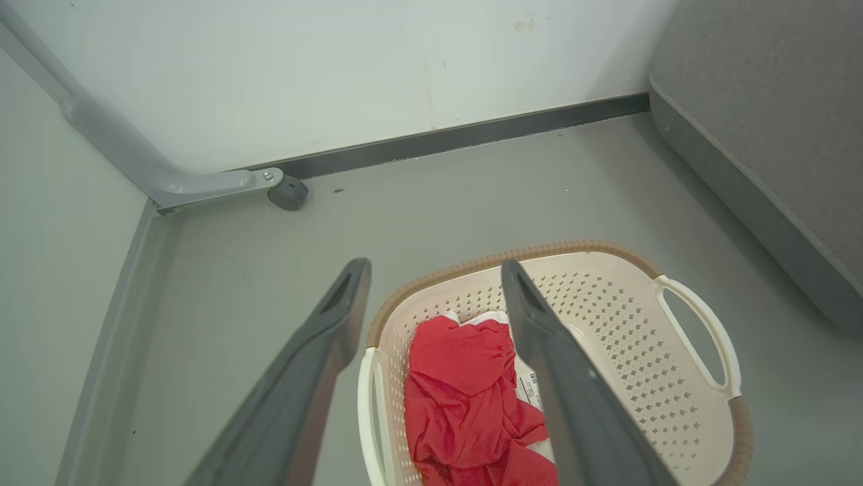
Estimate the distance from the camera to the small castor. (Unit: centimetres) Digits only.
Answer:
54.2
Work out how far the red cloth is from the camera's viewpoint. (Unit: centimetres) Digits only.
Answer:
33.6
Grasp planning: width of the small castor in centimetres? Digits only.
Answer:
5.9
